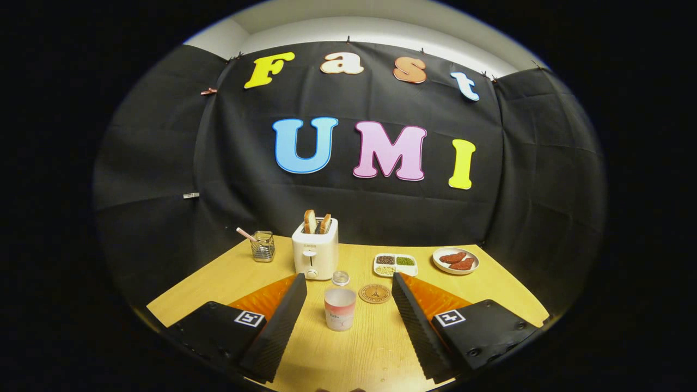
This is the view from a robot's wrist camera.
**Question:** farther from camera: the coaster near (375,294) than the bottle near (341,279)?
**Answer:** Yes.

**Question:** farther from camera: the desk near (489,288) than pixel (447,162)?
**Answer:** No.

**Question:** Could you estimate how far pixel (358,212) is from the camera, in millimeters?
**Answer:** Around 865 millimeters.

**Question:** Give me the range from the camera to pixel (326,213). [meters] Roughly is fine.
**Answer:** I'd estimate 0.86 meters.

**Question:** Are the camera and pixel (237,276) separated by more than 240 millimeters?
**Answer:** Yes.

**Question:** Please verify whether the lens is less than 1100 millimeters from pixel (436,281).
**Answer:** Yes.

